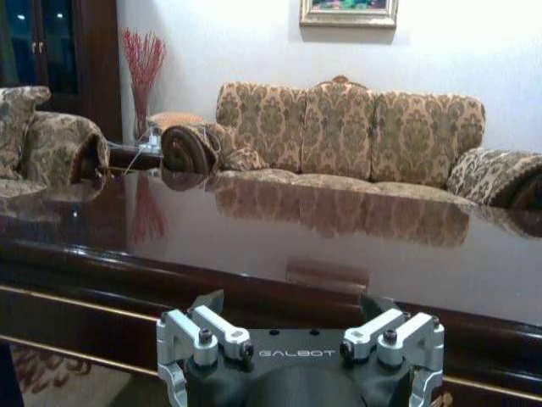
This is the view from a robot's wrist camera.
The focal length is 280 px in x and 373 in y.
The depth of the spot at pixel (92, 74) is 251.1 centimeters.
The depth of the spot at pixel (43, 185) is 125.5 centimeters.
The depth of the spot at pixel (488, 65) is 219.8 centimeters.
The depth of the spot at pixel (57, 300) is 56.3 centimeters.
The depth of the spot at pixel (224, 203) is 86.9 centimeters.
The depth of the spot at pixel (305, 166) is 220.1 centimeters.
